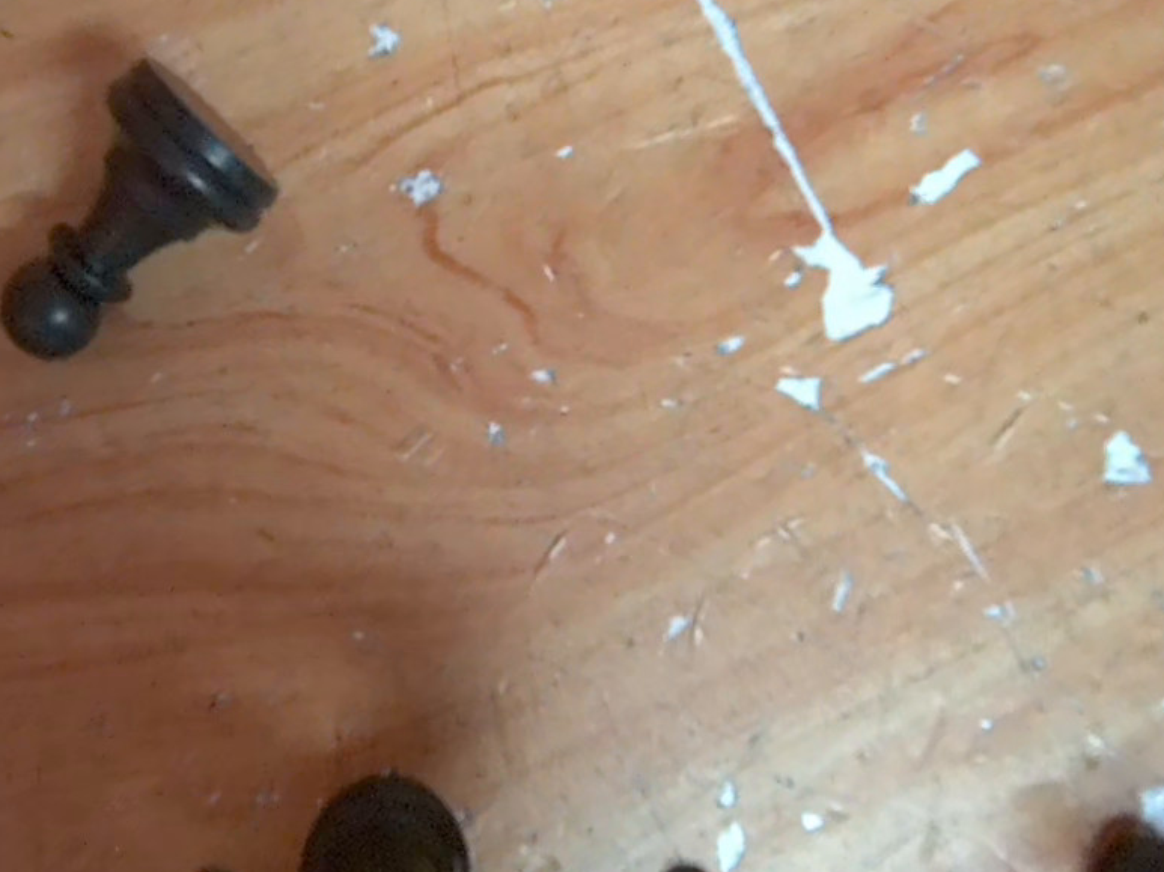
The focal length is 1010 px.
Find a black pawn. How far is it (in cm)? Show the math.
Pixel: (181, 170)
Edges: (8, 330), (219, 119)
Span in the image = sqrt((219 - 8)^2 + (330 - 119)^2) = 298 px
True span ≈ 3.3 cm
Depth = focal length * true span / span in the image = 1010 * 3.3 / 298 = 11.2 cm
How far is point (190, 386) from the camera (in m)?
0.12
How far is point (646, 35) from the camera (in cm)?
13.3
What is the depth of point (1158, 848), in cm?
12.8
